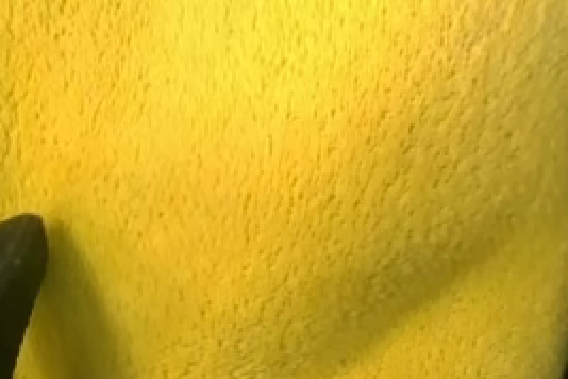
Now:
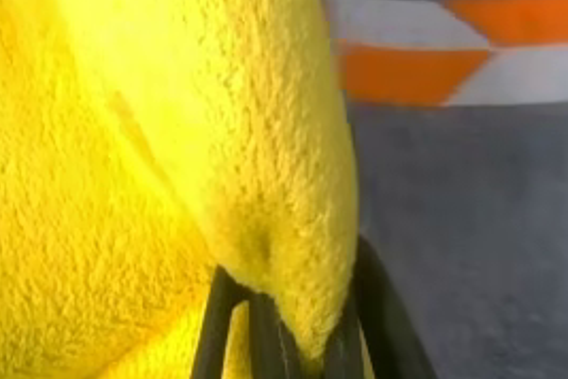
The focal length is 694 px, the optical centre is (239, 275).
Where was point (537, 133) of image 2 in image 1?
out of view
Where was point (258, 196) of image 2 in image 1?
moved
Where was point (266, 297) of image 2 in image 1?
moved
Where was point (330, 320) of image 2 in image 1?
moved
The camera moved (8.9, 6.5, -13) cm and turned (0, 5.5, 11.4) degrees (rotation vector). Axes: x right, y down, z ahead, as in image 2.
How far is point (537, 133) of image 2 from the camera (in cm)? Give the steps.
In image 1: out of view, so can't triangulate
Estimated depth ≈ 22.4 cm
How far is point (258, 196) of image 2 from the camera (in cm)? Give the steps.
In image 1: it moved, so can't triangulate
Estimated depth ≈ 11.1 cm
